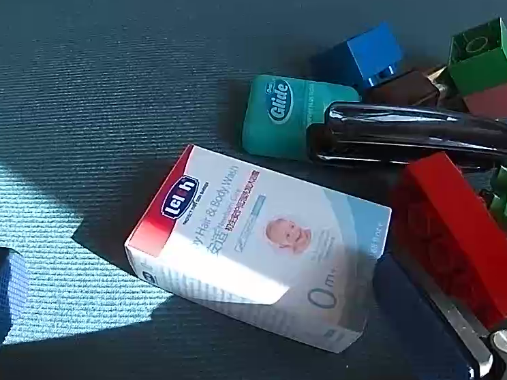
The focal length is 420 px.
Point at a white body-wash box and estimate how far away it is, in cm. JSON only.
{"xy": [260, 246], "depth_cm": 11.9}
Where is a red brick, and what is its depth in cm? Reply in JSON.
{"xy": [456, 237], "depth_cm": 10.9}
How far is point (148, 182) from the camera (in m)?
0.165
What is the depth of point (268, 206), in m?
0.128
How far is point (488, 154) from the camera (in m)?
0.136
